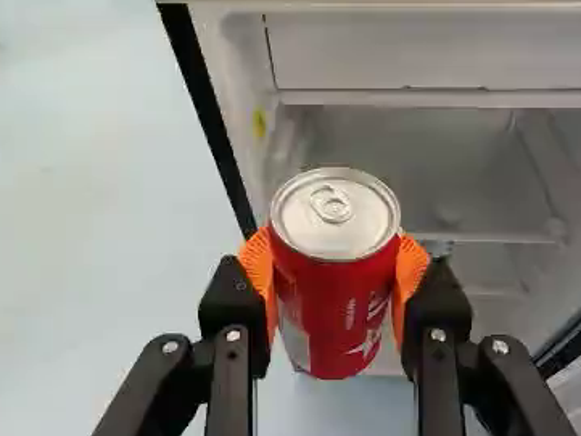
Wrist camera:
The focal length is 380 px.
Find the real distance, not the image one, between the surface at (x=203, y=21) and the surface at (x=144, y=69).

64 in

What distance is the surface at (x=393, y=90) from the camera at?

15 in

Which object lies further away from the lens, the surface at (x=203, y=21) or the surface at (x=290, y=21)?

The surface at (x=290, y=21)

What depth does the camera see the surface at (x=144, y=69) at?

66 in

